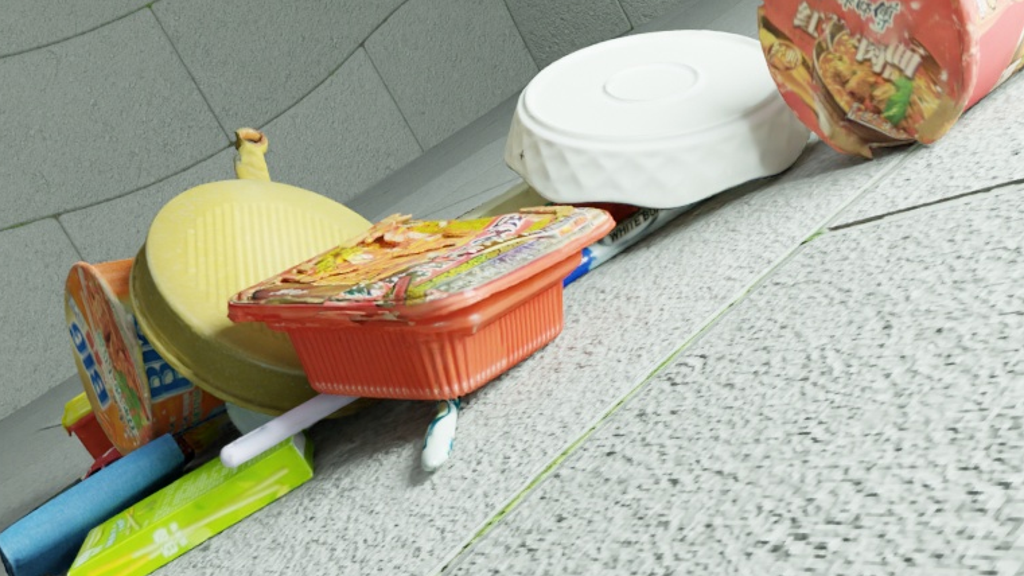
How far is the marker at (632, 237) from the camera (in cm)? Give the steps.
Opposite edges: (564, 285), (691, 204)
Actual size parallel to the image plane ≈ 10.0 cm
Apparent size = sqrt((691 - 564)^2 + (285 - 204)^2) = 151 px
Focal length ≈ 1230 px
Distance from the camera = focal length * actual size / apparent size = 1230 * 10.0 / 151 = 81.5 cm
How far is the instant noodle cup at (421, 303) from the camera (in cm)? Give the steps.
Opposite edges: (227, 316), (560, 294)
Actual size parallel to the image plane ≈ 19.0 cm
Apparent size = sqrt((560 - 227)^2 + (316 - 294)^2) = 334 px
Distance from the camera = focal length * actual size / apparent size = 1230 * 19.0 / 334 = 70.0 cm
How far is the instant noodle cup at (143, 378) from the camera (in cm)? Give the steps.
Opposite edges: (74, 264), (181, 431)
Actual size parallel to the image plane ≈ 14.6 cm
Apparent size = sqrt((181 - 74)^2 + (431 - 264)^2) = 198 px
Distance from the camera = focal length * actual size / apparent size = 1230 * 14.6 / 198 = 90.7 cm
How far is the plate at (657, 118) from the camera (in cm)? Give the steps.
Opposite edges: (504, 159), (785, 103)
Actual size parallel to the image plane ≈ 19.3 cm
Apparent size = sqrt((785 - 504)^2 + (159 - 103)^2) = 287 px
Distance from the camera = focal length * actual size / apparent size = 1230 * 19.3 / 287 = 82.7 cm
